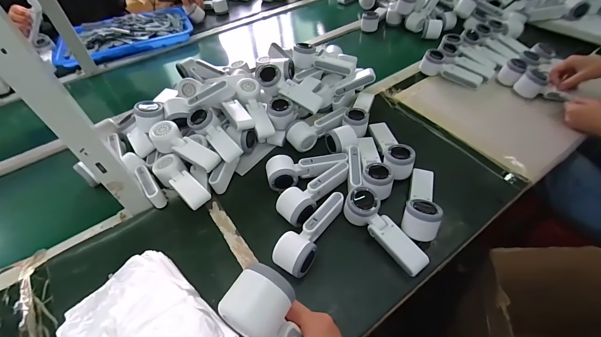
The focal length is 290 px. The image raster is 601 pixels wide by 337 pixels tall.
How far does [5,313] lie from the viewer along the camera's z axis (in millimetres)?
463

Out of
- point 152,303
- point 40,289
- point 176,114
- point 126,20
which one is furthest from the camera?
point 126,20

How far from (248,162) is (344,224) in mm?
261

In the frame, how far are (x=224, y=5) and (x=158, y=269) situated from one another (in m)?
1.171

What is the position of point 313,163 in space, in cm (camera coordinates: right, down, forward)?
(2.5, -1.1, 57.9)

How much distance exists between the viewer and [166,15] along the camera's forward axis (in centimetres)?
117.2

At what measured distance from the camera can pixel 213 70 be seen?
30.09 inches

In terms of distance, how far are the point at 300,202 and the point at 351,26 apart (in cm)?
80.6

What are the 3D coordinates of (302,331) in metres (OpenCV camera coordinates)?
(0.002, 0.169, 0.298)

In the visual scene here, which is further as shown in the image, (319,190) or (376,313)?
(319,190)

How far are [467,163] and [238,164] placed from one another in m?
0.478

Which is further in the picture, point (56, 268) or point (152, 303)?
point (56, 268)

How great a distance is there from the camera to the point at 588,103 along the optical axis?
0.602 meters

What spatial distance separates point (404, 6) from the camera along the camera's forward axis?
988 mm

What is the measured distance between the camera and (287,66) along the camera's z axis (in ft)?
2.314

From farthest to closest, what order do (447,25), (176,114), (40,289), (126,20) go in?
1. (126,20)
2. (447,25)
3. (176,114)
4. (40,289)

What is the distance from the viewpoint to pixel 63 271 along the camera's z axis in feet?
1.608

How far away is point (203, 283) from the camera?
0.470 m

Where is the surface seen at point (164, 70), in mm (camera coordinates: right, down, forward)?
(-784, -561, 1657)

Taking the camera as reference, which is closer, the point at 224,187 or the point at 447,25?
the point at 224,187

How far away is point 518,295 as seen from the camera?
1103mm

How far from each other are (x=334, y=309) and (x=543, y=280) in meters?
0.938

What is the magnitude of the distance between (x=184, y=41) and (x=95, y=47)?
29.8 cm
